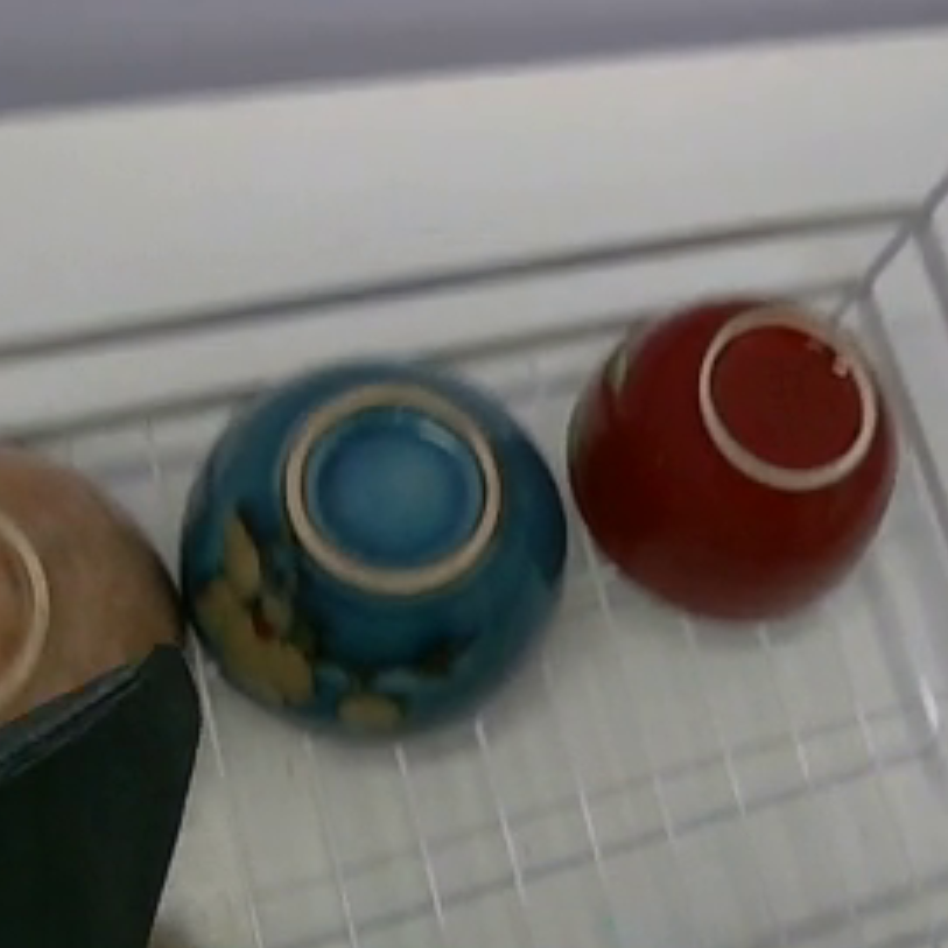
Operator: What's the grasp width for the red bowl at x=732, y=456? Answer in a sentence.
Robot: To fit around the red bowl at x=732, y=456, the fingers should spread 108 millimeters.
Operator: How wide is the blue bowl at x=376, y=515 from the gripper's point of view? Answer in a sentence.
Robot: From the image, the width of the blue bowl at x=376, y=515 is estimated at 112 millimeters.
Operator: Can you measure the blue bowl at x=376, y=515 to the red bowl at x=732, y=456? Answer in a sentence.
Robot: The estimated distance from the red bowl at x=732, y=456 to the blue bowl at x=376, y=515 is 111 millimeters.
